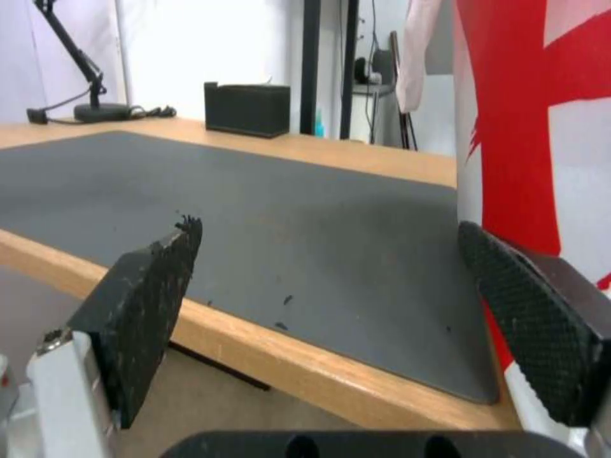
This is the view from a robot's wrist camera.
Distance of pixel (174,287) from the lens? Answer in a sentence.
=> The distance between the lens and pixel (174,287) is 4.3 inches.
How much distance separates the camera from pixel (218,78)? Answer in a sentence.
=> The distance between the lens and pixel (218,78) is 37.9 inches.
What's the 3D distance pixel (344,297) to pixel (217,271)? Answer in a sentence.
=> Between pixel (344,297) and pixel (217,271), the distance is 4.9 inches.
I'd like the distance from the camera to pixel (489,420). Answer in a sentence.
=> The z-distance from the camera to pixel (489,420) is 7.2 inches.
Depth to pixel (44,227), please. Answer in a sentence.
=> The depth of pixel (44,227) is 14.5 inches.
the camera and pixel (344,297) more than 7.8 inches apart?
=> yes
